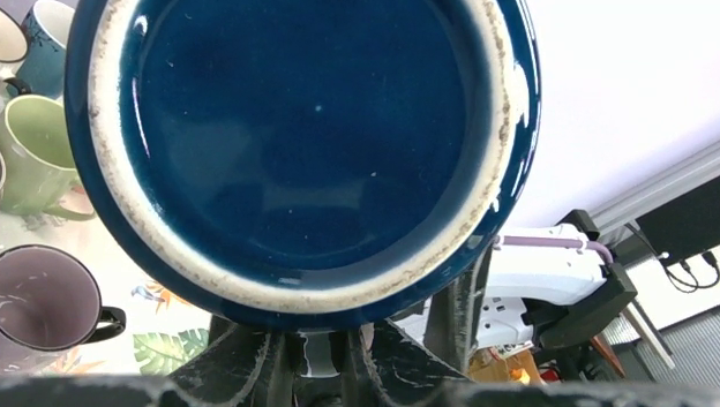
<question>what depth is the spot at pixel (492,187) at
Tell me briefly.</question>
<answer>Looks like 0.085 m.</answer>
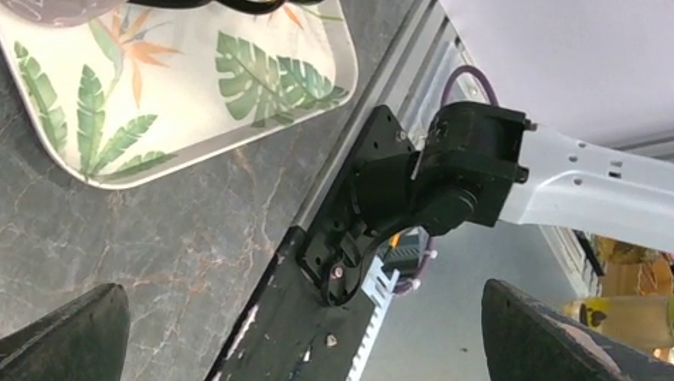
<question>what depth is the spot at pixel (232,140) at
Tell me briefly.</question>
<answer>Looks like 0.432 m.</answer>
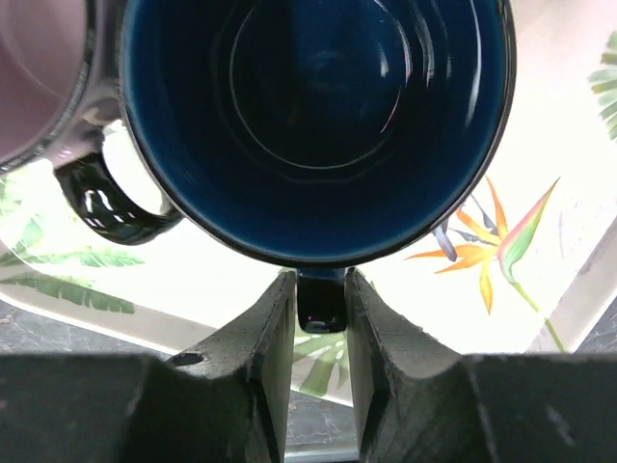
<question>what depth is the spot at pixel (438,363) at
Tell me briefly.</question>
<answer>Looks like 0.069 m.</answer>
